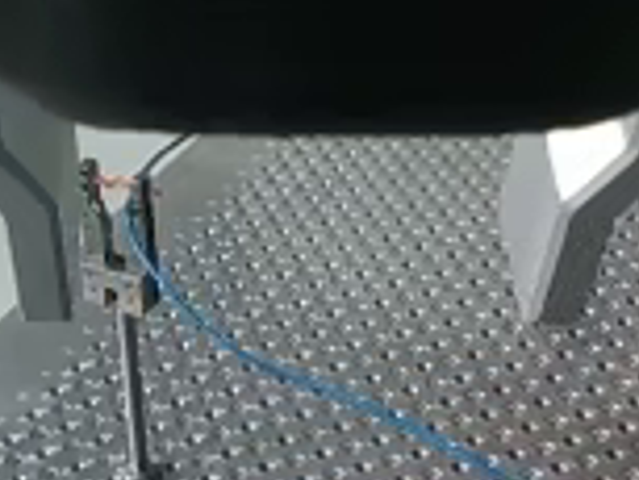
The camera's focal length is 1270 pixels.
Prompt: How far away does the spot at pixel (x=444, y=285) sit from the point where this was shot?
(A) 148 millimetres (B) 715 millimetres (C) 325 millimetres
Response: (B)

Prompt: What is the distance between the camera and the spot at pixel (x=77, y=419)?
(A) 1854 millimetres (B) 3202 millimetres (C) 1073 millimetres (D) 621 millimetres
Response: (D)

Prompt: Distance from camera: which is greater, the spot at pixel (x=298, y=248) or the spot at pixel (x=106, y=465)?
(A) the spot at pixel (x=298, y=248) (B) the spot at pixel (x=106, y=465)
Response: (A)

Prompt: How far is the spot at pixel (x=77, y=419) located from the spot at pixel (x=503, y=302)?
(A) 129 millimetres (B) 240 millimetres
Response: (B)

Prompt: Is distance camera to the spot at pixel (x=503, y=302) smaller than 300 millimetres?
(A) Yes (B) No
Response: (B)

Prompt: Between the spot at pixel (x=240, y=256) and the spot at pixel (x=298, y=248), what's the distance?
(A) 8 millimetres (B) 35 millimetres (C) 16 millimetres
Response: (B)

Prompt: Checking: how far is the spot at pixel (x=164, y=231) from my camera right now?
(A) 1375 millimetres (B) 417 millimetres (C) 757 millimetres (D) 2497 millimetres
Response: (C)

